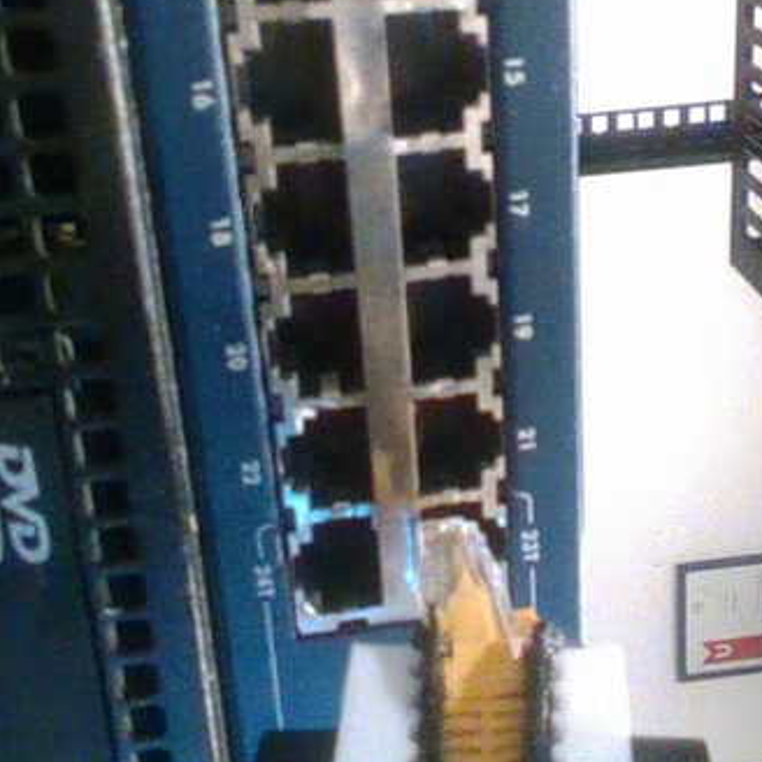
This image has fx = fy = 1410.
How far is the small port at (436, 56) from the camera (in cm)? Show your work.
Actual size ≈ 1.2 cm
Edges: (433, 12), (441, 130)
Size in the image = √((441 - 433)² + (130 - 12)²) = 118 px
Depth = focal length · actual size / size in the image = 1410 · 1.2 / 118 = 14.3 cm
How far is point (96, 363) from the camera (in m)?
0.14
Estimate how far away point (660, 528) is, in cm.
394.4
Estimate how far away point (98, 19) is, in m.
0.12
